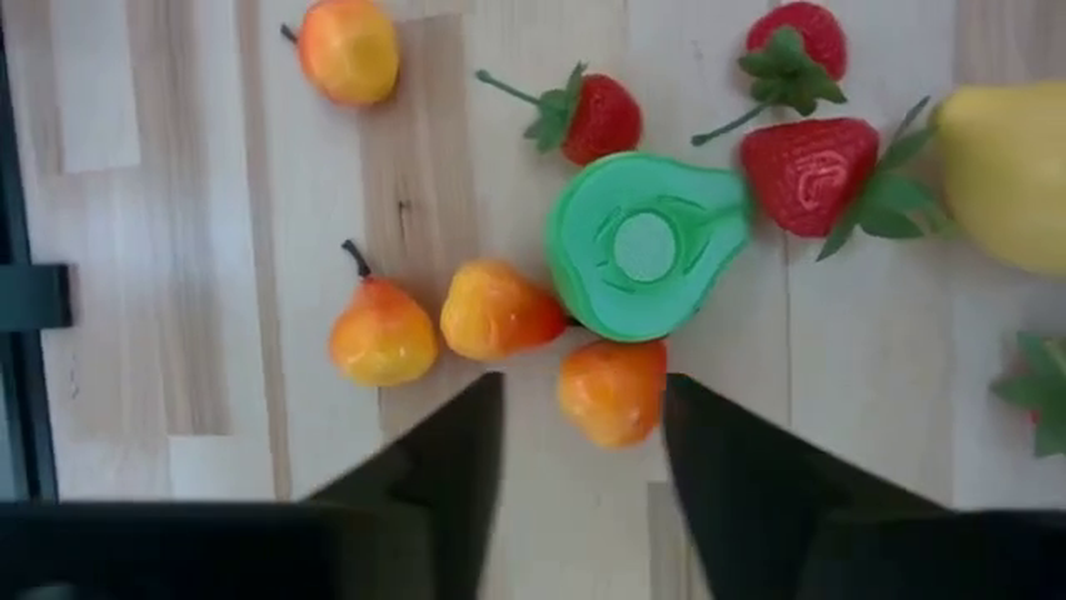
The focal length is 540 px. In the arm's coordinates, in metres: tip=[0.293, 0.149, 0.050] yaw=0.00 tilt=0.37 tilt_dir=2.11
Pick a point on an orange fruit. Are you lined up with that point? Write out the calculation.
Orange fruit: at (612, 389)
Going straight down, the gripper lands at: (601, 364)
Gap right in the image: about 0.003 m
Gap up in the image: about -0.007 m
Image right, in the arm's axes = (cos(yaw), sin(yaw)) = (cos(0.00), sin(0.00)) = (1.000, 0.000)
Image up, in the arm's axes = (-sin(yaw), cos(yaw)) = (0.000, 1.000)
Move = gap right * image right + gap up * image up = 0.003 * (1.000, 0.000) + (-0.007) * (0.000, 1.000) = (0.003, -0.007) m
Target = tip + move = (0.293, 0.149) + (0.003, -0.007) = (0.296, 0.142) m
Length of the move = sqrt(0.003^2 + (-0.007)^2) = 0.008 m
Lined up (within 0.02 m)? 0.008 < 0.02, so yes
